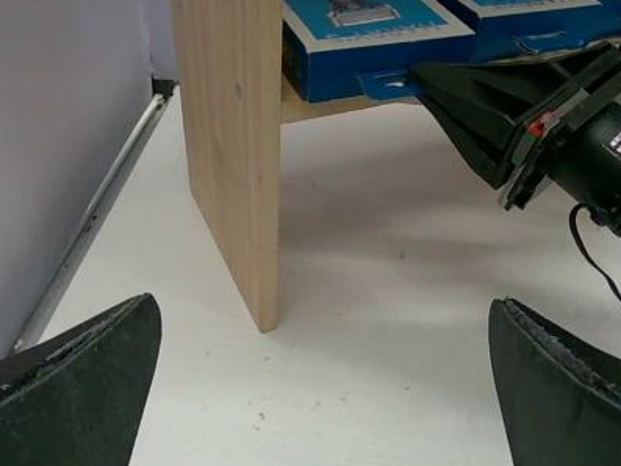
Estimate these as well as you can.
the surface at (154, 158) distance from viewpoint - 67.6 cm
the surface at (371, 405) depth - 46.2 cm
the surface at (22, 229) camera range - 53.0 cm
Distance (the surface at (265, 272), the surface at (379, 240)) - 16.8 cm
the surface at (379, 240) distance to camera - 59.6 cm
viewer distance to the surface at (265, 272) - 46.4 cm
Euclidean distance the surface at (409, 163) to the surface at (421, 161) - 1.6 cm
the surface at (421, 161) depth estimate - 69.3 cm
